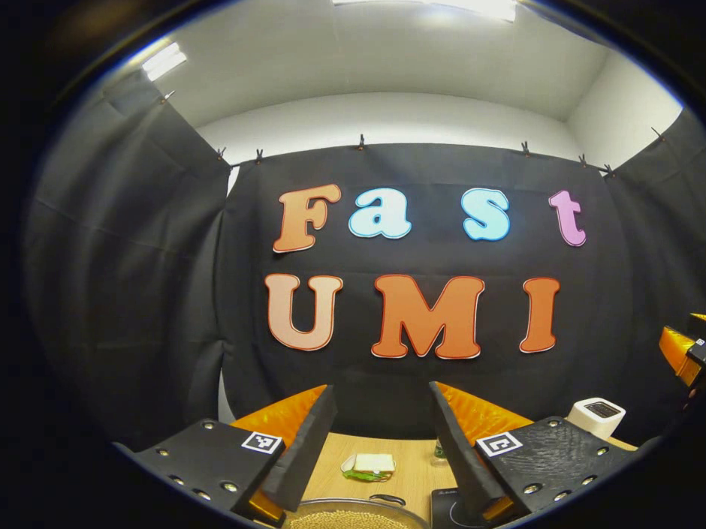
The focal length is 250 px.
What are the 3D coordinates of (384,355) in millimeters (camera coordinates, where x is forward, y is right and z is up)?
(613, 81, -284)

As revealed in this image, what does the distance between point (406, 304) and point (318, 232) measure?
0.360 metres

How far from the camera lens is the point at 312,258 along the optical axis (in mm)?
726

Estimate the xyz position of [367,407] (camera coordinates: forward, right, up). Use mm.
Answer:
(596, 30, -484)

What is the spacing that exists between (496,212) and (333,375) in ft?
2.437

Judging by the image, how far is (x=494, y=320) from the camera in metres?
0.556

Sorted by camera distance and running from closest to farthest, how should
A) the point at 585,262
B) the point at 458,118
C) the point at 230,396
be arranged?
the point at 585,262 → the point at 230,396 → the point at 458,118

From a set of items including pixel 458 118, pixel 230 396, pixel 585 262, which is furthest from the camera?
pixel 458 118

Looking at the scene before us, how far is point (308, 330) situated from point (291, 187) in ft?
1.794

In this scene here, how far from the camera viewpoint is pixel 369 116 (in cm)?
103.2

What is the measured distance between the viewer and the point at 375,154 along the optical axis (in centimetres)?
75.6

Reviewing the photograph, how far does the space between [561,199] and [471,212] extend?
368mm

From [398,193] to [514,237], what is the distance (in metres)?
0.385

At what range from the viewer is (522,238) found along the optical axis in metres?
0.581

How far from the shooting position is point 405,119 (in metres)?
1.008

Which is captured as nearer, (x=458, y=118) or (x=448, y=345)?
(x=448, y=345)

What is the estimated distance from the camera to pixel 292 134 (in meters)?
1.060

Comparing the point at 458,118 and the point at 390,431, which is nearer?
the point at 390,431

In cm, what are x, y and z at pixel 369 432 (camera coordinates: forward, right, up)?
(56.6, 3.3, -58.5)

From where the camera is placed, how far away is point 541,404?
1.383 ft

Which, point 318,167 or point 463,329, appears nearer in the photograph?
point 463,329

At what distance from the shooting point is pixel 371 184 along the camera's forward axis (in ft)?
2.399

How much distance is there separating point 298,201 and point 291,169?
17.3cm
